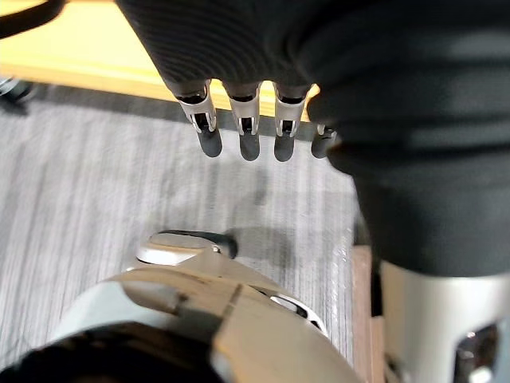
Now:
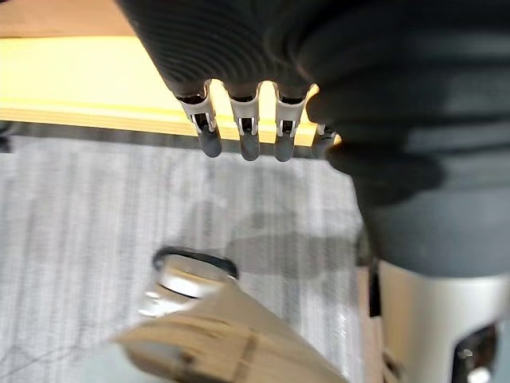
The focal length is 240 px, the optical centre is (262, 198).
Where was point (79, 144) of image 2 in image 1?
[92, 114]
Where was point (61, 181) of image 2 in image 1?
[73, 148]
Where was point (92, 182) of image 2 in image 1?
[103, 151]
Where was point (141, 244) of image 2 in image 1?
[146, 215]
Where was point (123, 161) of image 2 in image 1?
[134, 132]
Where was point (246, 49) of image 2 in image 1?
on the gripper
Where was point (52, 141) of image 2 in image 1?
[66, 109]
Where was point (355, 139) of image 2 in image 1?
on the gripper
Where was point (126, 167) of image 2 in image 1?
[136, 139]
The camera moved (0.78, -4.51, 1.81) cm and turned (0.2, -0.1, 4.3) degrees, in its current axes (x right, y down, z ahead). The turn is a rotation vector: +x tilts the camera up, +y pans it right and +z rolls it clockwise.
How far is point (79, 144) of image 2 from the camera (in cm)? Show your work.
In image 1: (92, 114)
Lens distortion: small
With the camera's turn undone = (92, 114) rotated by (-0.2, 0.1, -4.3) degrees = (87, 128)
Shift in y = 128 - 144 = -16 px
Pixels from centre = 128 - 198 = -70 px
Depth = (focal length * move down - pixels from centre * move ahead) / shift = (240 * (-4.51) - (-70) * 1.81) / (-16) = (-1082.4 - (-126.7)) / (-16) = -955.7 / (-16) = 59.7 cm
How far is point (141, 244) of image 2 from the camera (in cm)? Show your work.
In image 1: (146, 215)
Lens distortion: small
With the camera's turn undone = (146, 215) rotated by (-0.2, 0.1, -4.3) degrees = (148, 224)
Shift in y = 224 - 244 = -20 px
Pixels from centre = 224 - 198 = 26 px
Depth = (focal length * move down - pixels from centre * move ahead) / shift = (240 * (-4.51) - 26 * 1.81) / (-20) = (-1082.4 - 47.06) / (-20) = -1129.46 / (-20) = 56.5 cm
